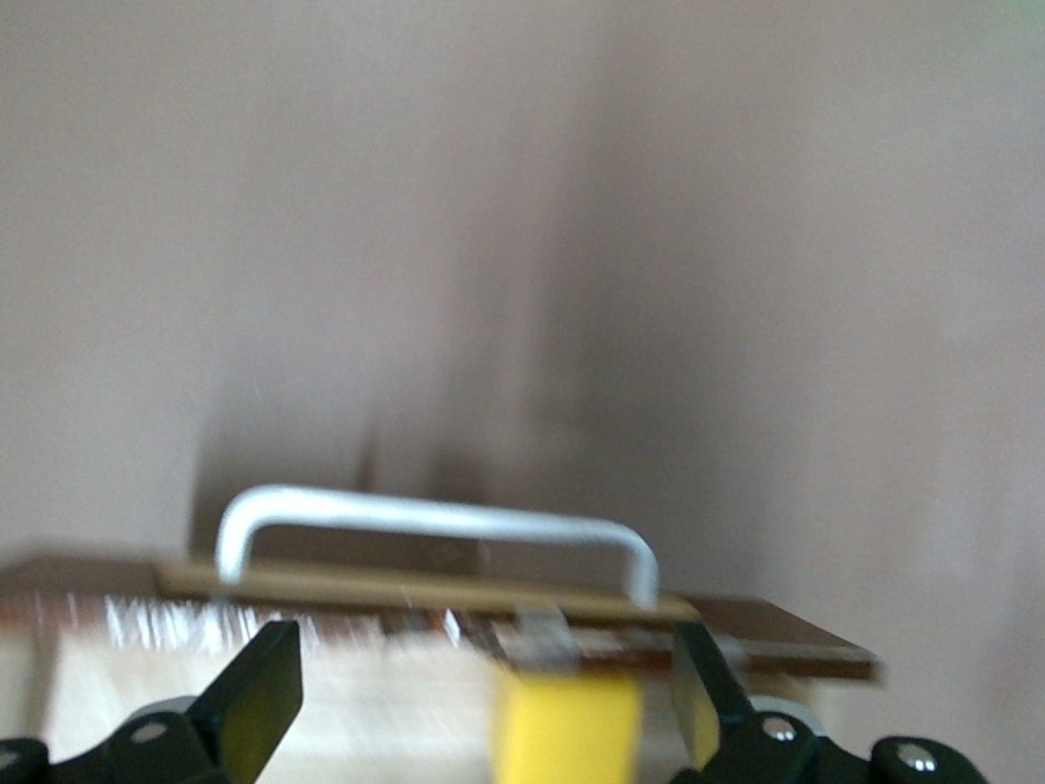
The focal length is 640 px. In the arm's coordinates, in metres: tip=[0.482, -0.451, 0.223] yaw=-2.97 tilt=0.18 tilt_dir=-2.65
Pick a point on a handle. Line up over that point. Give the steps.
Handle: pixel (266, 505)
Going straight down, the gripper lands at: (449, 489)
Offset right in the picture ≈ -0.089 m
Offset up in the picture ≈ 0.010 m (measured parallel to the ground, though from here the point appears below the landing spot)
Picture right, in the arm's axes = (cos(yaw), sin(yaw)) = (cos(-2.97), sin(-2.97)) = (-0.985, -0.171)
Picture up, in the arm's axes = (-sin(yaw), cos(yaw)) = (0.171, -0.985)
Move = offset right × picture right + offset up × picture up = -0.089 × (-0.985, -0.171) + 0.010 × (0.171, -0.985) = (0.089, 0.005) m
New position = tip + move = (0.482, -0.451) + (0.089, 0.005) = (0.571, -0.446) m
Length of the move = √(0.089² + 0.005²) = 0.089 m
Lined up before moving (within 0.02 m)? 0.089 ≥ 0.02, so no
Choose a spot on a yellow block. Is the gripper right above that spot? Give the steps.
Yellow block: pixel (567, 727)
Going straight down, the gripper lands at: (449, 489)
Offset right in the picture ≈ 0.036 m
Offset up in the picture ≈ -0.064 m
Picture right, in the arm's axes = (cos(yaw), sin(yaw)) = (cos(-2.97), sin(-2.97)) = (-0.985, -0.171)
Picture up, in the arm's axes = (-sin(yaw), cos(yaw)) = (0.171, -0.985)
Move = offset right × picture right + offset up × picture up = 0.036 × (-0.985, -0.171) + (-0.064) × (0.171, -0.985) = (-0.046, 0.057) m
New position = tip + move = (0.482, -0.451) + (-0.046, 0.057) = (0.436, -0.394) m
Length of the move = √((-0.046)² + 0.057²) = 0.073 m
Lined up (within 0.02 m)? 0.073 ≥ 0.02, so no
